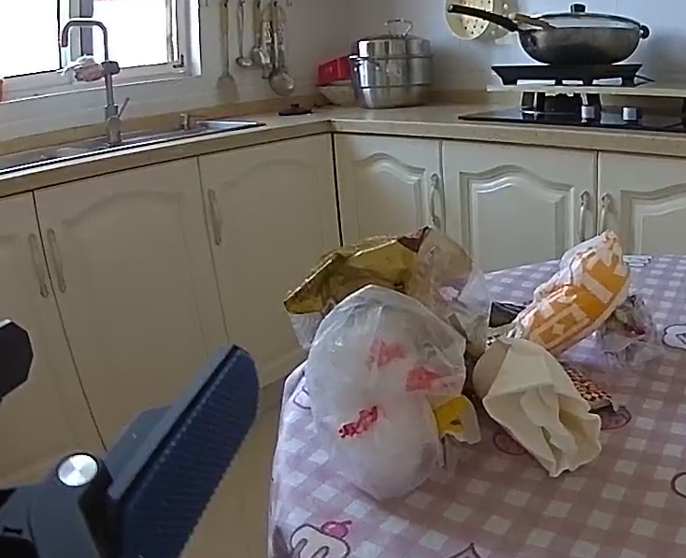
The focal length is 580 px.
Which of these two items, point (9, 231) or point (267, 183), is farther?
point (267, 183)

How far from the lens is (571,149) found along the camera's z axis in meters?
1.07

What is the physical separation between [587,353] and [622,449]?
0.13 meters

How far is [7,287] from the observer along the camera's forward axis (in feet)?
3.67

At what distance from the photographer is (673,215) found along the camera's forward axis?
0.94 meters

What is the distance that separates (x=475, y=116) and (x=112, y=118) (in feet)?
3.47

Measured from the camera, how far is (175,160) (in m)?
1.33

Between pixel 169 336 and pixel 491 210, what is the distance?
851 mm

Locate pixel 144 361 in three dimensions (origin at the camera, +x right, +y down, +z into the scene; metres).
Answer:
(-0.505, 0.215, 1.386)

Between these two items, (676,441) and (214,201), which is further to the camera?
(214,201)

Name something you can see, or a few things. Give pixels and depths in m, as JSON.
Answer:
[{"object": "crumpled white plastic bag", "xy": [384, 401], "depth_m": 0.322}]

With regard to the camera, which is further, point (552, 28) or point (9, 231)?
point (552, 28)

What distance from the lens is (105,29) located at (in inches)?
59.44

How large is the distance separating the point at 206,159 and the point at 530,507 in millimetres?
1247

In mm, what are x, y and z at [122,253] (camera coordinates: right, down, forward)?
(-523, -41, 1291)

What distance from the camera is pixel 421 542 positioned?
10.93 inches

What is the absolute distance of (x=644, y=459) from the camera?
30.0cm

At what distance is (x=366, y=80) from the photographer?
183.7cm
